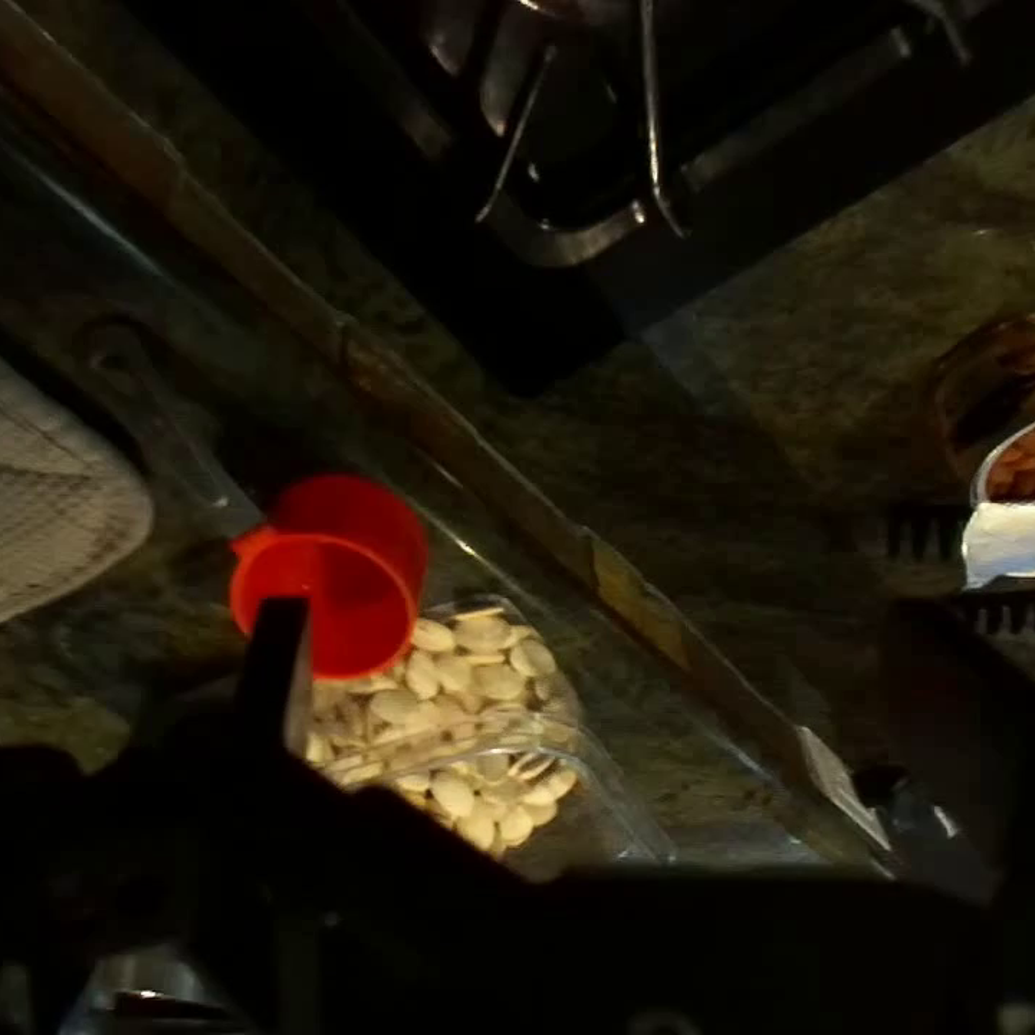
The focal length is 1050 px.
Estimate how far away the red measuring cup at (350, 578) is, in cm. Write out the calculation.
Real span ≈ 5.0 cm
Edges: (239, 558), (420, 591)
Span in pixels = √((420 - 239)² + (591 - 558)²) = 184 px
Depth = focal length · real span / span in pixels = 1050 · 5.0 / 184 = 28.5 cm
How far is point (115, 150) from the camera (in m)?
0.381
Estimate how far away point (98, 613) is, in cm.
35.9
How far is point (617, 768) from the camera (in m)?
0.437
